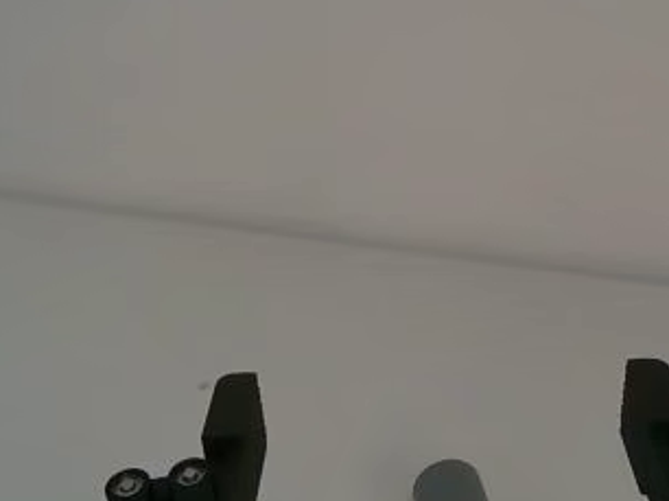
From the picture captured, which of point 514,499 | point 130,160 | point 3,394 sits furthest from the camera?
point 130,160

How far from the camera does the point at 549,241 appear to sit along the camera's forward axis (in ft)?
1.77

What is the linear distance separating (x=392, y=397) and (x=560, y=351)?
9.7 cm

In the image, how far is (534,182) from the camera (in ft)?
1.72

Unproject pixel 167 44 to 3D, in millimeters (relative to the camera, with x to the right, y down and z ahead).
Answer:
(-101, -126, 531)

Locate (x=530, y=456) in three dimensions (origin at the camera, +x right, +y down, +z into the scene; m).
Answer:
(0.090, 0.094, 0.390)

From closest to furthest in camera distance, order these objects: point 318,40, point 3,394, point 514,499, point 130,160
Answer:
point 514,499 < point 3,394 < point 318,40 < point 130,160

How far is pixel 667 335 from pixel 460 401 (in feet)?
0.43

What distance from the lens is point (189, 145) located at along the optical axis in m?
0.57

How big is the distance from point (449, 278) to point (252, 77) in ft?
0.56

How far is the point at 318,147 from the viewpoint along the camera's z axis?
54.5 cm

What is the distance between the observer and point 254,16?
0.51 meters

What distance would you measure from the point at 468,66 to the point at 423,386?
189 millimetres

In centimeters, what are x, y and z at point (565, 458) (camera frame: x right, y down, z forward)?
(10.5, 9.5, 38.8)

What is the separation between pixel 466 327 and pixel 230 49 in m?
0.22

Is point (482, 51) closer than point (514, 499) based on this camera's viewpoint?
No

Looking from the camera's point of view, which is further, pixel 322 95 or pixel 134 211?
pixel 134 211

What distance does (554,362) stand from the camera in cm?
44.3

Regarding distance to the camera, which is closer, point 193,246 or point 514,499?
point 514,499

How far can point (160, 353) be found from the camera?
451 millimetres

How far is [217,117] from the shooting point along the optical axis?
0.55m

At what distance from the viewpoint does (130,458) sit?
1.290 ft

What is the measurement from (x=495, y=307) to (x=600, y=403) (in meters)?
0.09
